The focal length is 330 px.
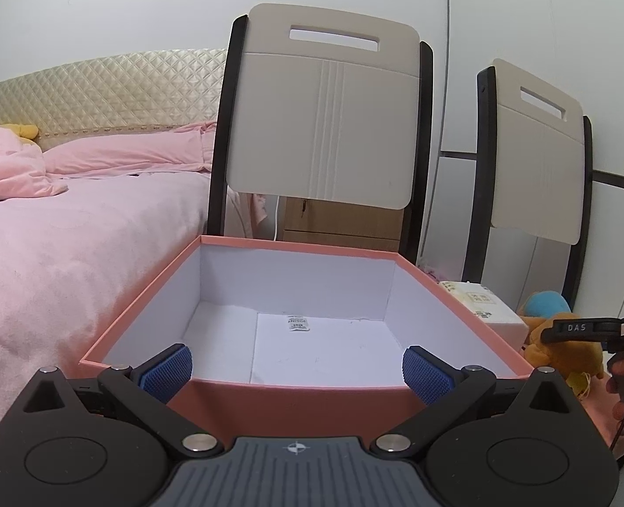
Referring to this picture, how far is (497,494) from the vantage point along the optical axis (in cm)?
3.8

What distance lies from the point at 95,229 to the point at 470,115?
4.366 ft

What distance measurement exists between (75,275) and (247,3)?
1.43 meters

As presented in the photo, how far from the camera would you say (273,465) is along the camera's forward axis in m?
0.05

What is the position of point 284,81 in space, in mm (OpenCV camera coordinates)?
(-40, -270, 463)

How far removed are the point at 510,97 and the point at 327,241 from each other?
659 mm

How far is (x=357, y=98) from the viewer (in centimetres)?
47.6

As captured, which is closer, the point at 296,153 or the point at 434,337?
the point at 434,337

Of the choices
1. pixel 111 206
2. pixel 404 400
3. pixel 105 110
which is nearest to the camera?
pixel 404 400

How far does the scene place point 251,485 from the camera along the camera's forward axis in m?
0.04

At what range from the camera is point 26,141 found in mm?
923

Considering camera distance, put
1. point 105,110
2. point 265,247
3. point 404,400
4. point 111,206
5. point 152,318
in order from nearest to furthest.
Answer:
1. point 404,400
2. point 152,318
3. point 111,206
4. point 265,247
5. point 105,110

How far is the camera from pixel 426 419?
2.64 inches

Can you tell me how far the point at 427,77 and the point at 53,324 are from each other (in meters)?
0.59

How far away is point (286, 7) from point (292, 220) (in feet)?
2.00

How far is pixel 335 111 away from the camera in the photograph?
0.48 meters

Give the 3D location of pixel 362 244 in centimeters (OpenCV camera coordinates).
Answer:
(15.5, -3.0, 101.3)

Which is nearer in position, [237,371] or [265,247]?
[237,371]

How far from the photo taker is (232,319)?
0.45 meters

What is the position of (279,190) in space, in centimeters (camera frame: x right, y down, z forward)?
(-4.9, -9.6, 49.6)

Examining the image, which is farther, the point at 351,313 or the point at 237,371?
the point at 351,313

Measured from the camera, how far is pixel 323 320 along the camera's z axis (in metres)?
0.50

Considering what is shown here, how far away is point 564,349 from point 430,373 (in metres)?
0.32
